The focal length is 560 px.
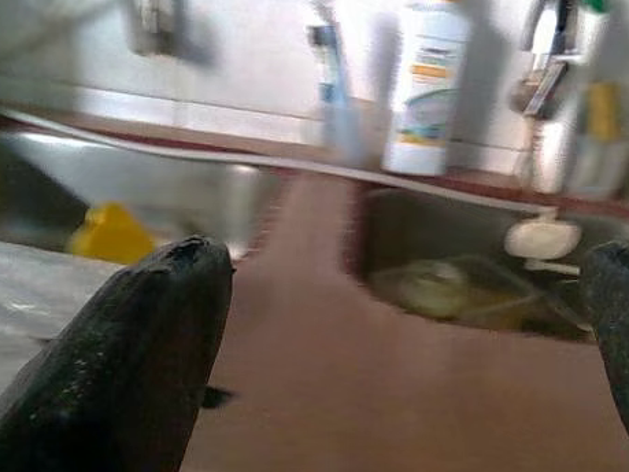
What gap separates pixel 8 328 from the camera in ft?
0.921

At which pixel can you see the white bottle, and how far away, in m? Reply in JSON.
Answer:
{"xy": [425, 81], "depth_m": 0.608}

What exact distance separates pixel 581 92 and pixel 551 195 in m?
0.125

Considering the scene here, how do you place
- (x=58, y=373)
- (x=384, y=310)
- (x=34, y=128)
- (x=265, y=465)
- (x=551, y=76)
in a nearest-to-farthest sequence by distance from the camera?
1. (x=58, y=373)
2. (x=265, y=465)
3. (x=384, y=310)
4. (x=551, y=76)
5. (x=34, y=128)

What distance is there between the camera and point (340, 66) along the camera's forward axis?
587mm

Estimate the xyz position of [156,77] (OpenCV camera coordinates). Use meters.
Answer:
(-0.201, -0.204, 0.717)

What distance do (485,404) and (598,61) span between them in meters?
0.489

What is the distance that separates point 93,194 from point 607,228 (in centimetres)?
62.0

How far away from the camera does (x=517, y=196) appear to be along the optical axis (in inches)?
25.29

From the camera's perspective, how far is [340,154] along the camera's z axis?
2.036 feet

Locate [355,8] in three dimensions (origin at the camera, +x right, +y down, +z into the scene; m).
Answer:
(0.050, -0.277, 0.661)

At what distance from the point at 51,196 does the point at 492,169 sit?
1.830ft

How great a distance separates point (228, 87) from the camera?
0.713m

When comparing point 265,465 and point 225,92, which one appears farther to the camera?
point 225,92

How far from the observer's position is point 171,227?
693mm

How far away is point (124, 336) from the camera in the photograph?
67 millimetres

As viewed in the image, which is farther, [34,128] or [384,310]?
[34,128]

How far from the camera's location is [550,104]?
23.73 inches
